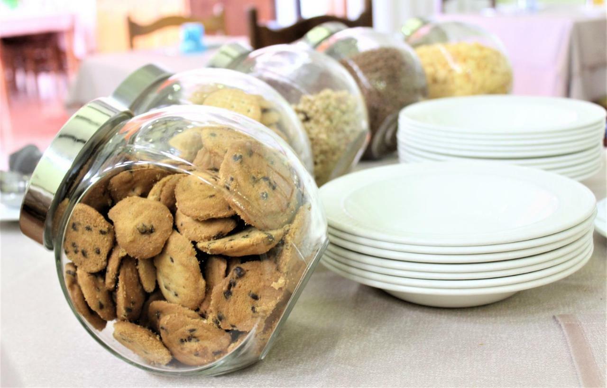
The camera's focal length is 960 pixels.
Question: Determine the distance from the glass cookie jar at (177, 233) to the chocolate chip cookie at (243, 242).
Answer: Measured point to point, the glass cookie jar at (177, 233) and the chocolate chip cookie at (243, 242) are 57 mm apart.

Question: Determine the distance from the chrome jar lid at (66, 165) to the white ceramic plate at (454, 203).
Answer: Measured point to point, the chrome jar lid at (66, 165) and the white ceramic plate at (454, 203) are 412 mm apart.

Question: Determine the distance from pixel (324, 76) to pixel (243, 253).
Answer: Measured point to point, pixel (324, 76) and pixel (243, 253) are 468 mm apart.

Question: Determine the distance from pixel (392, 277) to pixel (224, 211).
Answer: Measured point to point, pixel (392, 277) and pixel (224, 211) are 170 mm apart.

Question: Depth reading at the chocolate chip cookie at (243, 242)?
Answer: The camera is separated from the chocolate chip cookie at (243, 242) by 714 mm.

Question: How far away from the viewer does the white ceramic plate at (454, 203) sit?
Answer: The white ceramic plate at (454, 203) sits 977 mm from the camera.

